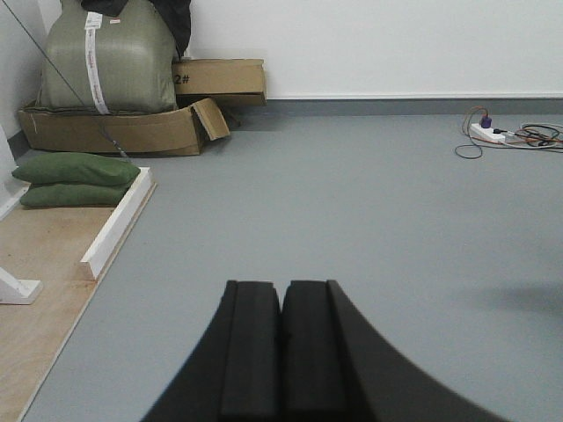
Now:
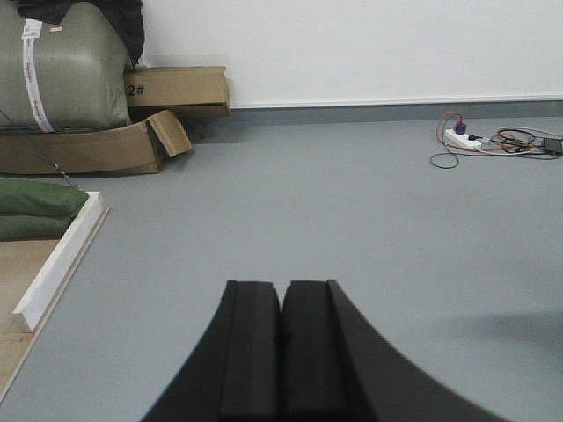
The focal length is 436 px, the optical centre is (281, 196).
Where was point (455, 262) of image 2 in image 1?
[473, 239]
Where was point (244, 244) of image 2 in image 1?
[278, 218]
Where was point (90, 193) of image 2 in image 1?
[141, 169]
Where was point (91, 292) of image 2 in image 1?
[143, 251]
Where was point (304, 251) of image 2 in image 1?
[333, 226]
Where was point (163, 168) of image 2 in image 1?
[204, 151]
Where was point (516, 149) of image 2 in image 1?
[540, 143]
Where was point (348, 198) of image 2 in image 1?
[375, 182]
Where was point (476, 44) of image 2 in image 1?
[504, 42]
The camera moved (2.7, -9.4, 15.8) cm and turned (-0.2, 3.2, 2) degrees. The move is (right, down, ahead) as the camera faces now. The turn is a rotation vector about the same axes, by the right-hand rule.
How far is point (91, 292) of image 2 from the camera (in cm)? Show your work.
Match in image 1: (143, 251)
Lens distortion: small
Without the rotation = (143, 251) rotated by (0.2, -3.2, -2) degrees = (118, 256)
Parallax in y = 256 - 292 = -36 px
Pixels from centre = 256 - 196 = 60 px
Depth = (focal length * move down - pixels from centre * move ahead) / parallax = (436 * (-9.4) - 60 * 15.8) / (-36) = (-4098.4 - 948) / (-36) = -5046.4 / (-36) = 140.2 cm
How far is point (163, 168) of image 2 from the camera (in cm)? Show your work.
Match in image 1: (204, 151)
Lens distortion: small
Without the rotation = (204, 151) rotated by (0.2, -3.2, -2) degrees = (177, 152)
Parallax in y = 152 - 168 = -16 px
Pixels from centre = 152 - 196 = -44 px
Depth = (focal length * move down - pixels from centre * move ahead) / parallax = (436 * (-9.4) - (-44) * 15.8) / (-16) = (-4098.4 - (-695.2)) / (-16) = -3403.2 / (-16) = 212.7 cm
